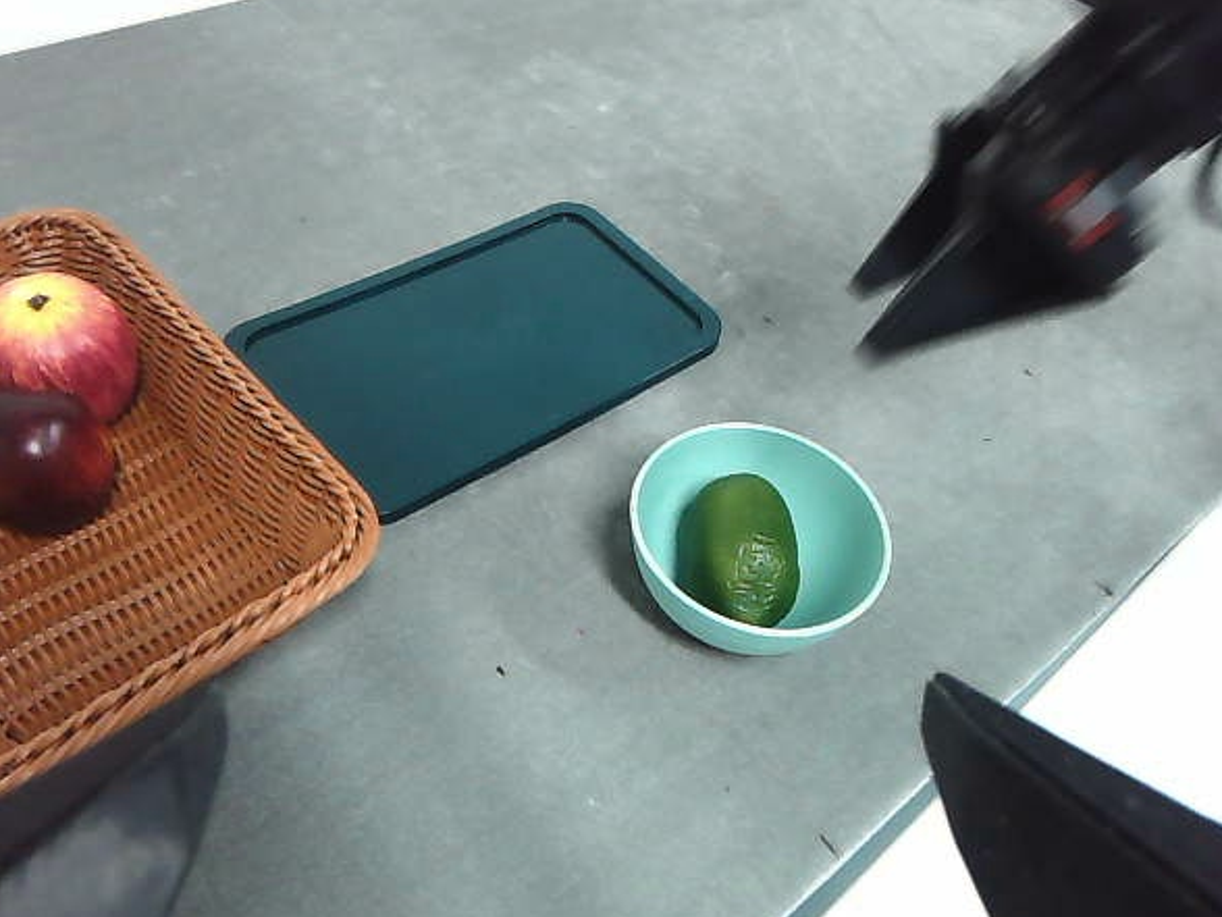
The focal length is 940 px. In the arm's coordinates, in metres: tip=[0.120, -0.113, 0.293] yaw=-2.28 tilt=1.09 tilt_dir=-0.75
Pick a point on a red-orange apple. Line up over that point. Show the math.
Red-orange apple: pixel (52, 344)
Spot straight below the gripper: below the image
Offset right in the image ≈ -0.226 m
Offset up in the image ≈ 0.273 m
Image right, in the arm's axes = (cos(yaw), sin(yaw)) = (cos(-2.28), sin(-2.28)) = (-0.651, -0.759)
Image up, in the arm's axes = (-sin(yaw), cos(yaw)) = (0.759, -0.651)
Move = offset right × image right + offset up × image up = -0.226 × (-0.651, -0.759) + 0.273 × (0.759, -0.651) = (0.354, -0.006) m
Goal = tip + move = (0.120, -0.113) + (0.354, -0.006) = (0.474, -0.119) m
Distance to move = √(0.354² + (-0.006)²) = 0.354 m
Already lined up (within 0.02 m)? 0.354 ≥ 0.02, so no
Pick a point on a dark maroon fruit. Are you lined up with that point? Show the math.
Dark maroon fruit: pixel (36, 456)
Spot straight below the gripper: below the image
Offset right in the image ≈ -0.217 m
Offset up in the image ≈ 0.214 m
Image right, in the arm's axes = (cos(yaw), sin(yaw)) = (cos(-2.28), sin(-2.28)) = (-0.651, -0.759)
Image up, in the arm's axes = (-sin(yaw), cos(yaw)) = (0.759, -0.651)
Move = offset right × image right + offset up × image up = -0.217 × (-0.651, -0.759) + 0.214 × (0.759, -0.651) = (0.304, 0.025) m
Goal = tip + move = (0.120, -0.113) + (0.304, 0.025) = (0.424, -0.088) m
Distance to move = √(0.304² + 0.025²) = 0.305 m
Lined up (within 0.02 m)? 0.305 ≥ 0.02, so no
